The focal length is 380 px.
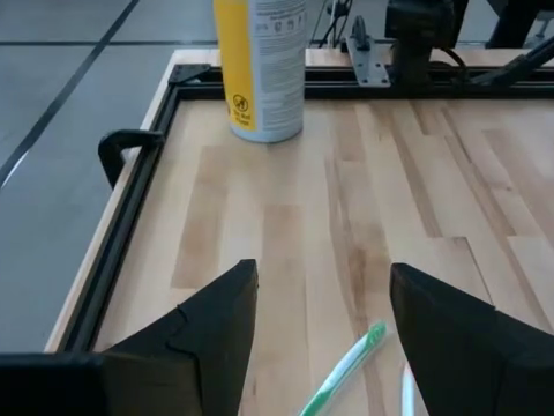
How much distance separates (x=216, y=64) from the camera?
0.653 metres

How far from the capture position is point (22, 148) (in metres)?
1.947

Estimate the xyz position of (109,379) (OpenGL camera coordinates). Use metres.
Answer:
(-0.016, -0.017, -0.036)

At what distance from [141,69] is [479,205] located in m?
2.537

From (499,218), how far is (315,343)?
10.17 inches

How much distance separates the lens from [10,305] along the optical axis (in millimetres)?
1307

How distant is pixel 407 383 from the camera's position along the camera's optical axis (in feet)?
0.948

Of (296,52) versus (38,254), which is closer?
(296,52)

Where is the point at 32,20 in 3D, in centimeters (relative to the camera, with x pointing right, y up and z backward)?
(-201.0, 154.6, -314.0)

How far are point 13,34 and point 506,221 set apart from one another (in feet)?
12.119

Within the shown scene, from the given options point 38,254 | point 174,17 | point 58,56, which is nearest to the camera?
point 38,254

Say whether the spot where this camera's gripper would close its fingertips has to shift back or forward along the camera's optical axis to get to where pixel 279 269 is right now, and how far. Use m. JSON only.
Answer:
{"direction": "forward", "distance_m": 0.264}

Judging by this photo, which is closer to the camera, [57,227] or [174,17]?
[57,227]

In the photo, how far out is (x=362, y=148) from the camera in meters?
0.503

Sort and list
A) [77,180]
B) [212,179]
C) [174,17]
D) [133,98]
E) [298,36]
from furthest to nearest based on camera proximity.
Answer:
[174,17], [133,98], [77,180], [212,179], [298,36]

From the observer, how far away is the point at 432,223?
409 mm

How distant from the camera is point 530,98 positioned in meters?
0.581

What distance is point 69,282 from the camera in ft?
4.469

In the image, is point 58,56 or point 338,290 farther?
point 58,56

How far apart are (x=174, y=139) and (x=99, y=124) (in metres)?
1.795

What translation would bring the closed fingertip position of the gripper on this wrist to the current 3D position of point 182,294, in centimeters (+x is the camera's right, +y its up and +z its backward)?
(-10.3, -6.1, -24.7)

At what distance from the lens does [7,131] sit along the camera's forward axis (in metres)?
2.062

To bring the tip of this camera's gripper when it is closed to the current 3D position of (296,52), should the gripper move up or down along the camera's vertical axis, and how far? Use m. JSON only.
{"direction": "up", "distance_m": 0.203}

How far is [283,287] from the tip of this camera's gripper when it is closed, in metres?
0.256

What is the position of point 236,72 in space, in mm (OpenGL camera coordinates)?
(-49, 163, -452)

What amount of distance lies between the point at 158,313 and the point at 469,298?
312 millimetres

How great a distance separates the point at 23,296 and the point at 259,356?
135.5 centimetres
